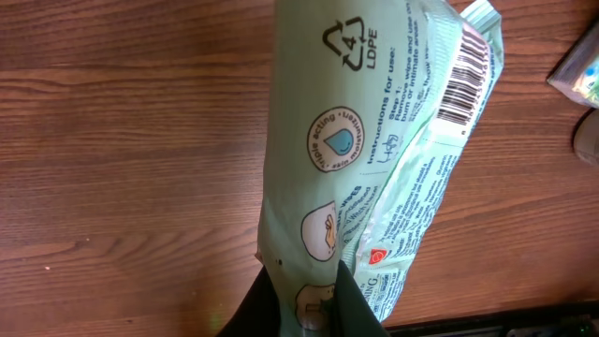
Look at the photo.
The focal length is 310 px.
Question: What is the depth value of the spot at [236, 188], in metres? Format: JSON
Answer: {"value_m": 0.286}

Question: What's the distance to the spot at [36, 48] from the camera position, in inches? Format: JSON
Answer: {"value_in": 8.3}

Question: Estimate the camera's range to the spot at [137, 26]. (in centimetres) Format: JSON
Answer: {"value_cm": 21.2}

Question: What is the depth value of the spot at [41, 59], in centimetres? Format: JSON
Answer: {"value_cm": 21.5}

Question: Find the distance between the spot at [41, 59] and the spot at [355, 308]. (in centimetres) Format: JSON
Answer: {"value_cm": 27.0}

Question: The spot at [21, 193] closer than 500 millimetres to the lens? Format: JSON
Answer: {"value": true}

